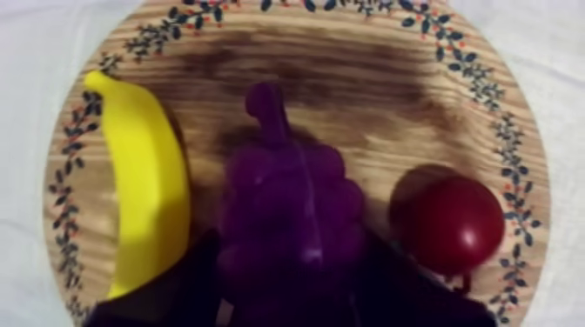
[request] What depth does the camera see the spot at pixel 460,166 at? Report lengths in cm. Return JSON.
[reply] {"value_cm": 16}
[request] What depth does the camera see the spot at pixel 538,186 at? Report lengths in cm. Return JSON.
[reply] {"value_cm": 16}
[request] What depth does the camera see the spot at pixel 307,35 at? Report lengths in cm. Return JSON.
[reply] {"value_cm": 16}
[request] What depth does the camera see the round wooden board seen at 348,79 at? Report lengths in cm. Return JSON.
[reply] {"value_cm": 16}
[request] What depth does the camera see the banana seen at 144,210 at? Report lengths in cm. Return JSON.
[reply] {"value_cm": 13}
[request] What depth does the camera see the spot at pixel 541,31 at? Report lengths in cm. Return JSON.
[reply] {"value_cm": 16}
